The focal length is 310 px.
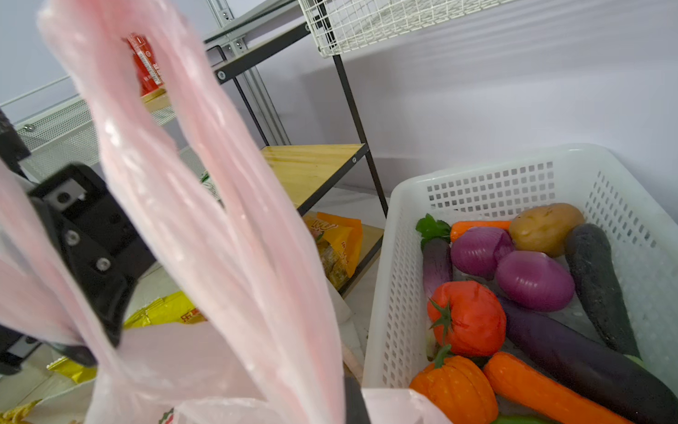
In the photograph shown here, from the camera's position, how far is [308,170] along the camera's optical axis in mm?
474

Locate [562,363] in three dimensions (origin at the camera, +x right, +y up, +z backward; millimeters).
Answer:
(197, -125, -272)

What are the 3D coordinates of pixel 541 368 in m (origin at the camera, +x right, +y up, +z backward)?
(0.194, -0.141, -0.296)

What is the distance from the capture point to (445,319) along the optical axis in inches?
12.89

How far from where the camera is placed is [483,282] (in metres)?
0.391

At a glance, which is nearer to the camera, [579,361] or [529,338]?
[579,361]

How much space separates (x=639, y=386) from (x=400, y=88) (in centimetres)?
45.8

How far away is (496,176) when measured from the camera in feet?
1.444

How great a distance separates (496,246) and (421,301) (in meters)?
0.112

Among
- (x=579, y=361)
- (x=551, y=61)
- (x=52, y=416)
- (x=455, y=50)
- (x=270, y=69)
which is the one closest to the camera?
(x=52, y=416)

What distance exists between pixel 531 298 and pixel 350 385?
0.311m

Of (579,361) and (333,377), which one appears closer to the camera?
(333,377)

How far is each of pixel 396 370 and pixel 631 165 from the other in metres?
0.361

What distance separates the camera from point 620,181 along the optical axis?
0.330 metres

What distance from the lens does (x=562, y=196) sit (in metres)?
0.419

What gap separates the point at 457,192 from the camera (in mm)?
464

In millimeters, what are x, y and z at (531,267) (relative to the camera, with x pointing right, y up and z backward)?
(206, -56, -332)

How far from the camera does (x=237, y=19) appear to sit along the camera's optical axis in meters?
0.682

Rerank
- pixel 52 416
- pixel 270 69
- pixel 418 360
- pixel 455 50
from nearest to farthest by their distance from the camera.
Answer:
pixel 52 416, pixel 418 360, pixel 455 50, pixel 270 69

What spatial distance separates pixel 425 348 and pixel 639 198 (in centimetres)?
25.8

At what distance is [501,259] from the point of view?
0.381 metres

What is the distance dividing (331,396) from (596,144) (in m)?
0.463

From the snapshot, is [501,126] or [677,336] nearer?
[677,336]
